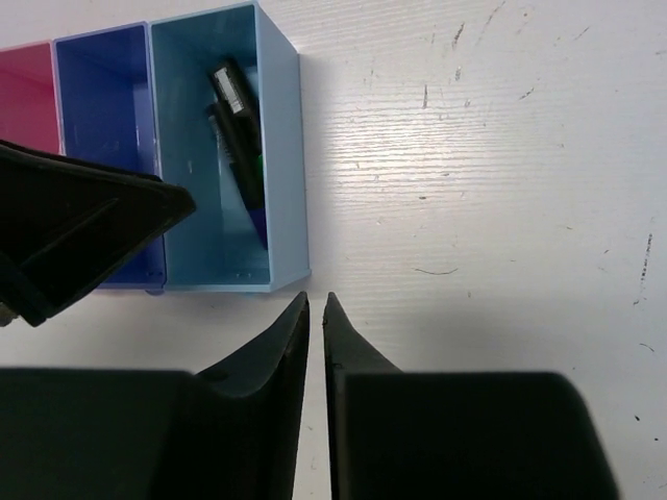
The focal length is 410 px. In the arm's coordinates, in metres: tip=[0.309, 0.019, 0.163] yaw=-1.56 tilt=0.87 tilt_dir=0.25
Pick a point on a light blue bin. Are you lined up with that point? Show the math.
Light blue bin: pixel (214, 250)
Spot straight below the gripper: (381, 269)
Error right in the image: about -0.123 m
Error up in the image: about 0.012 m
Image right, in the arm's axes = (cos(yaw), sin(yaw)) = (cos(-1.56), sin(-1.56)) = (0.011, -1.000)
Image up, in the arm's axes = (-sin(yaw), cos(yaw)) = (1.000, 0.011)
Move = error right * image right + error up * image up = -0.123 * (0.011, -1.000) + 0.012 * (1.000, 0.011) = (0.011, 0.123) m
Goal = tip + move = (0.309, 0.019) + (0.011, 0.123) = (0.320, 0.142) m
Distance to move = sqrt(0.011^2 + 0.123^2) = 0.123 m
Lined up (within 0.02 m)? 0.123 >= 0.02, so no
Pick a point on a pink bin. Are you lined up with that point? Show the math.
Pink bin: pixel (28, 111)
Spot straight below the gripper: (381, 269)
Error right in the image: about -0.274 m
Error up in the image: about 0.119 m
Image right, in the arm's axes = (cos(yaw), sin(yaw)) = (cos(-1.56), sin(-1.56)) = (0.011, -1.000)
Image up, in the arm's axes = (-sin(yaw), cos(yaw)) = (1.000, 0.011)
Move = error right * image right + error up * image up = -0.274 * (0.011, -1.000) + 0.119 * (1.000, 0.011) = (0.116, 0.275) m
Goal = tip + move = (0.309, 0.019) + (0.116, 0.275) = (0.425, 0.294) m
Distance to move = sqrt(0.116^2 + 0.275^2) = 0.298 m
Lined up (within 0.02 m)? 0.298 >= 0.02, so no
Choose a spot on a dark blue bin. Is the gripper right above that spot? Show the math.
Dark blue bin: pixel (102, 67)
Spot straight below the gripper: (381, 269)
Error right in the image: about -0.203 m
Error up in the image: about 0.147 m
Image right, in the arm's axes = (cos(yaw), sin(yaw)) = (cos(-1.56), sin(-1.56)) = (0.011, -1.000)
Image up, in the arm's axes = (-sin(yaw), cos(yaw)) = (1.000, 0.011)
Move = error right * image right + error up * image up = -0.203 * (0.011, -1.000) + 0.147 * (1.000, 0.011) = (0.145, 0.205) m
Goal = tip + move = (0.309, 0.019) + (0.145, 0.205) = (0.454, 0.224) m
Distance to move = sqrt(0.145^2 + 0.205^2) = 0.251 m
Lined up (within 0.02 m)? 0.251 >= 0.02, so no
